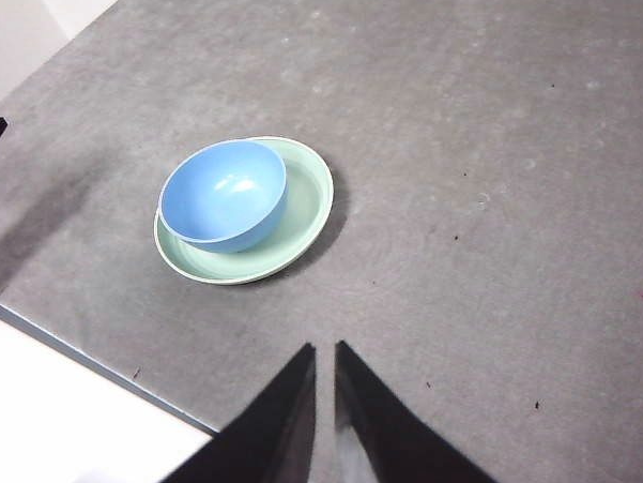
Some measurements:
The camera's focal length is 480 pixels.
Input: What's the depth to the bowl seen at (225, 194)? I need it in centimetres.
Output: 54.1cm
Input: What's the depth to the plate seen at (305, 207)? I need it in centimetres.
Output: 51.4cm
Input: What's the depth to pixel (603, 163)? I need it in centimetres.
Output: 48.1cm
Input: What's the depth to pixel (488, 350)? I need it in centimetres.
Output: 39.9cm
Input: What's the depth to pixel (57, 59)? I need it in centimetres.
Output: 83.2cm
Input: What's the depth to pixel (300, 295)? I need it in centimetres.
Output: 46.6cm
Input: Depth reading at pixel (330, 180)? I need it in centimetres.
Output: 51.7cm
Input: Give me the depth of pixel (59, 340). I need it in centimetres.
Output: 49.6cm
